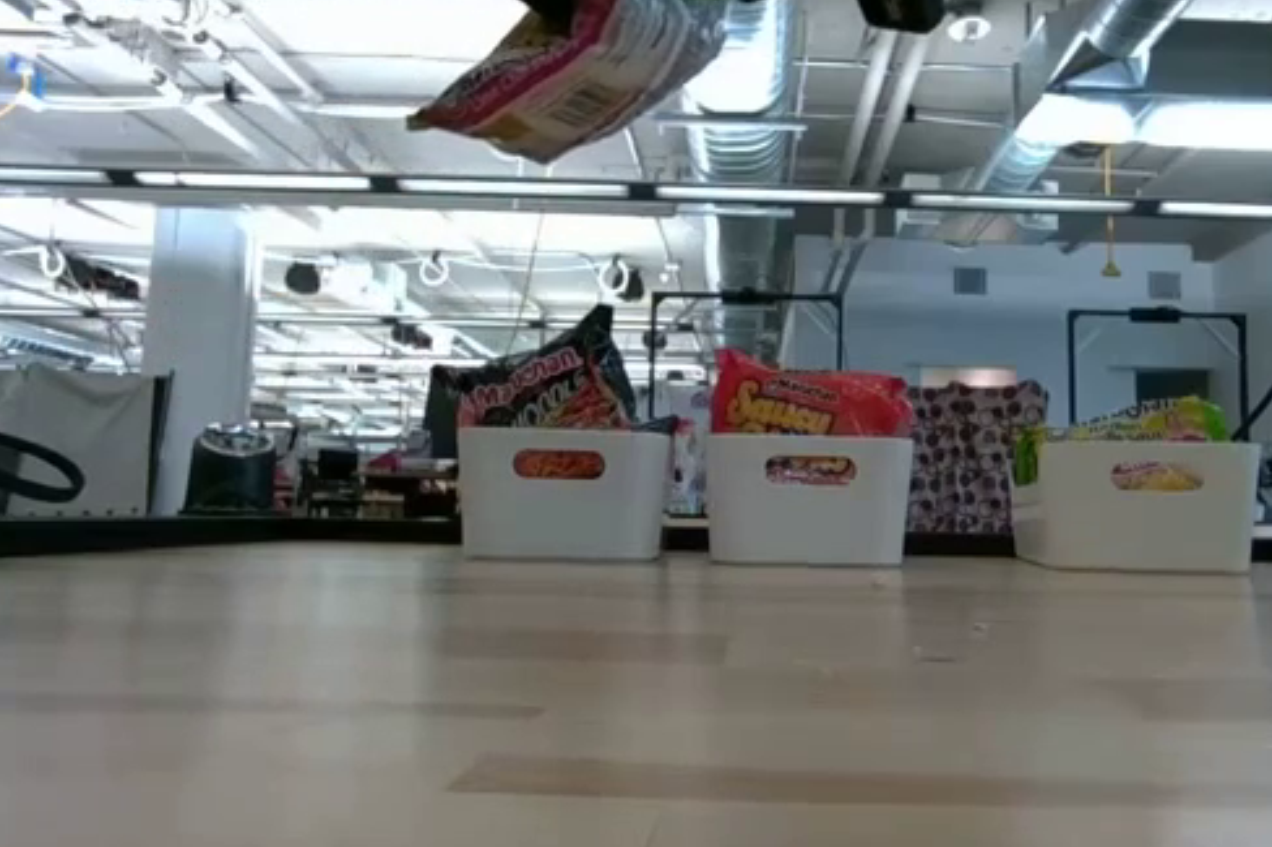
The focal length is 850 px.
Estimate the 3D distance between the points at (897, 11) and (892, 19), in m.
0.005
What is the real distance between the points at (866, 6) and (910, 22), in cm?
3.9
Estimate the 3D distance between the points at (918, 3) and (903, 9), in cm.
3.0
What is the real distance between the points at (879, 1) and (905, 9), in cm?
2.9
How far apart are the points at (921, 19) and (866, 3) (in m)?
0.056
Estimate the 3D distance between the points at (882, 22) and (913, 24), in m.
0.024
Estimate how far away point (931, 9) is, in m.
0.452
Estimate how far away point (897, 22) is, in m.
0.471
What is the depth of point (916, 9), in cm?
44.9
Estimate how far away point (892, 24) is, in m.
0.476
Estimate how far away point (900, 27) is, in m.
0.472
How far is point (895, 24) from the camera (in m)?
0.474
